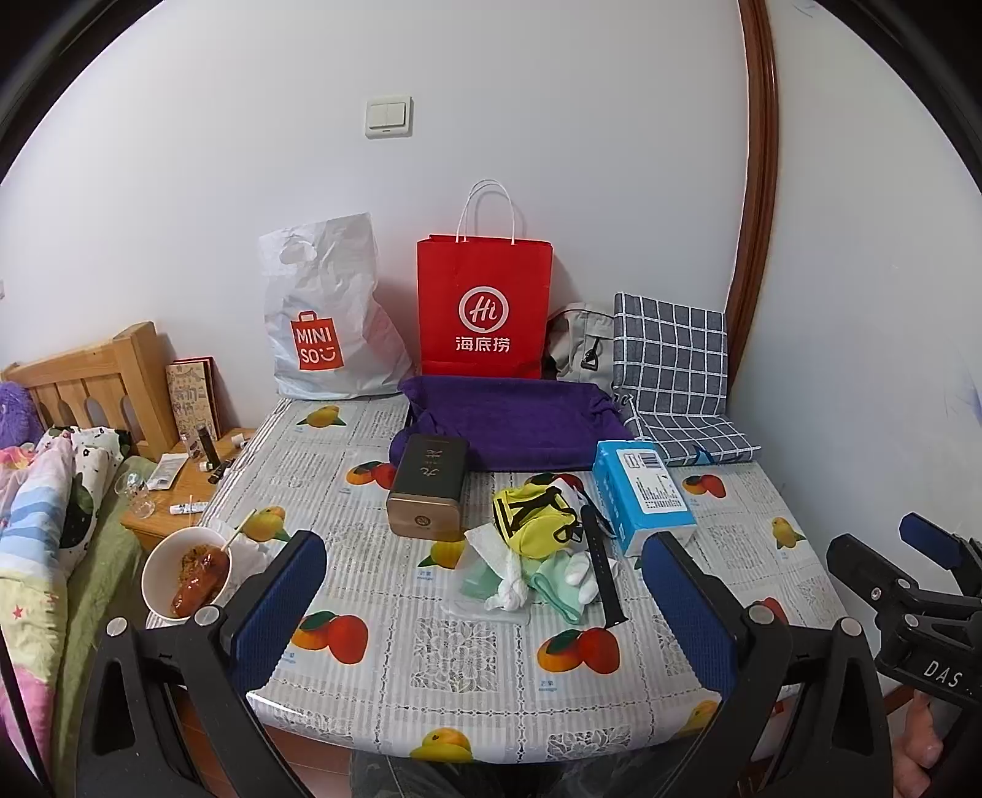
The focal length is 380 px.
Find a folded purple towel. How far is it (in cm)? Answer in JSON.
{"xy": [516, 424], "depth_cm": 61.7}
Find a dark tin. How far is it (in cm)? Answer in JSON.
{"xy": [427, 491], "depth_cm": 39.9}
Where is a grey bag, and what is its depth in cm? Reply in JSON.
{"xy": [580, 350], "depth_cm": 68.8}
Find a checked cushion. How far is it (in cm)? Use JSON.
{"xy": [672, 375], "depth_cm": 63.1}
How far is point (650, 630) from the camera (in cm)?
32.7
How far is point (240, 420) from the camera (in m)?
0.85
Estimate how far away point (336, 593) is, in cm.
34.7
